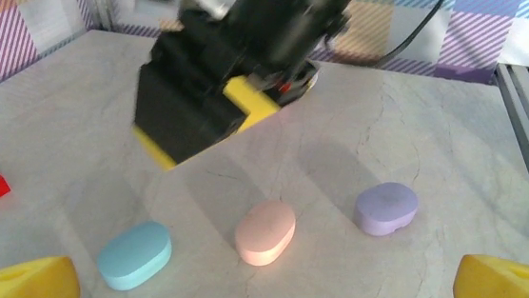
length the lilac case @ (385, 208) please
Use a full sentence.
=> The longest side of the lilac case @ (385, 208) is approximately 6.0 cm.
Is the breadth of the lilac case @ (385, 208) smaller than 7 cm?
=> yes
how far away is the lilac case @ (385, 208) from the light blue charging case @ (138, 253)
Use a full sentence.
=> Measured point to point, the light blue charging case @ (138, 253) and the lilac case @ (385, 208) are 21.1 cm apart.
